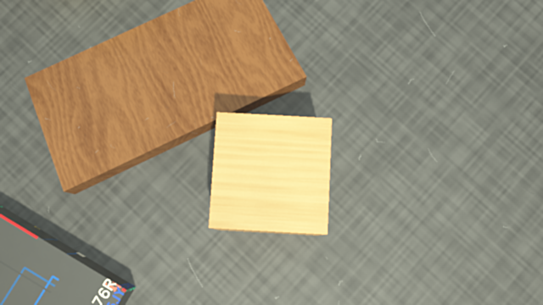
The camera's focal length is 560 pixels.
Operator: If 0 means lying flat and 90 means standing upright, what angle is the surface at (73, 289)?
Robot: 0°
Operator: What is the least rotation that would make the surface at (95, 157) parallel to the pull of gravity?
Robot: 77°
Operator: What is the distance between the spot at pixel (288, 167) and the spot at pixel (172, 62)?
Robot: 0.099 m
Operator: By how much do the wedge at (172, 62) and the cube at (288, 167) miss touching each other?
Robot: 0.006 m
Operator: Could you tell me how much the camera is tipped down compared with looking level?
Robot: 81°
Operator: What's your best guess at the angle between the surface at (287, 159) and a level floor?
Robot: 0°
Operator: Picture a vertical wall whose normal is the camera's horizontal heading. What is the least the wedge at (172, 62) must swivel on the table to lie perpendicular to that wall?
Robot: 64°
